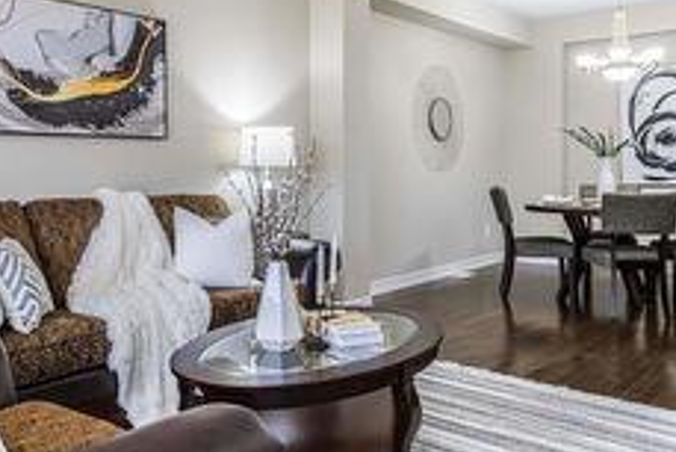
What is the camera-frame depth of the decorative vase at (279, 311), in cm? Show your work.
Edge pixels: (270, 259), (281, 352)
Physical span parallel to the image plane ≈ 29.6 cm
Span in pixels = √((281 - 270)² + (352 - 259)²) = 94 px
Focal length ≈ 700 px
Depth = focal length × physical span / span in pixels = 700 × 29.6 / 94 = 220.4 cm
